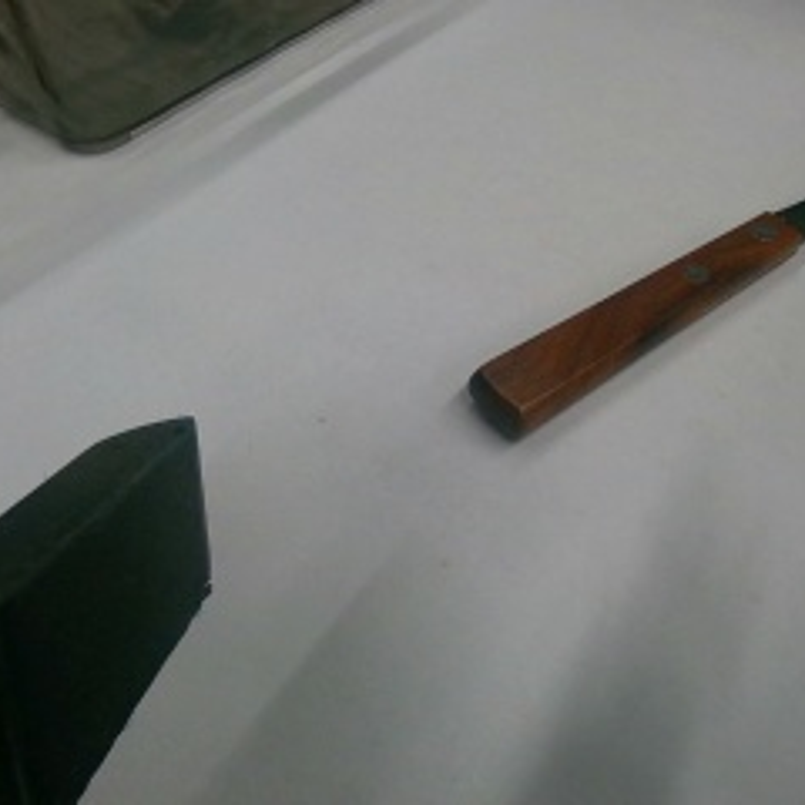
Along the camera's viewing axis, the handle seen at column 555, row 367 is 15 cm out.
